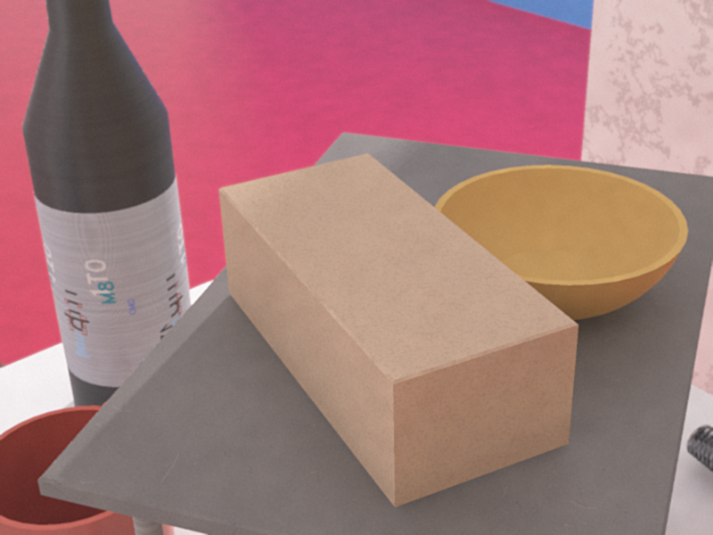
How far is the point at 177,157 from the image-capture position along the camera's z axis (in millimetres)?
3231

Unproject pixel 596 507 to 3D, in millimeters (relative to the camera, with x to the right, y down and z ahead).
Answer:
(73, 73, 348)

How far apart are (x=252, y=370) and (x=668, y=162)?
66.9 cm

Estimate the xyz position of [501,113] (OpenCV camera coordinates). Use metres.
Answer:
(0.433, -0.459, 3.433)

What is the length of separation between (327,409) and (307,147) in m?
2.91

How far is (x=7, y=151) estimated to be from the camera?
3.30 metres

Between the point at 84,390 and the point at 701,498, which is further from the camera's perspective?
the point at 84,390

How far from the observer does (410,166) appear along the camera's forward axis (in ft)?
1.83

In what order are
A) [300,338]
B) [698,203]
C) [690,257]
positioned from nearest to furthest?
[300,338] < [690,257] < [698,203]

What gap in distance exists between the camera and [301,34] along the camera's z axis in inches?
161.36

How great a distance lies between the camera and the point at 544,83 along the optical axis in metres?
3.63

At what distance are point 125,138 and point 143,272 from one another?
0.254ft

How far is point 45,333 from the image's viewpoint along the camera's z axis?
2.47 metres

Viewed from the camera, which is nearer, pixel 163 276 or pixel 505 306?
pixel 505 306

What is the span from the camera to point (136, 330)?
630 millimetres

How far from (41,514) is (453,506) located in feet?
0.94

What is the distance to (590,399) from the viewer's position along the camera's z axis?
0.39m
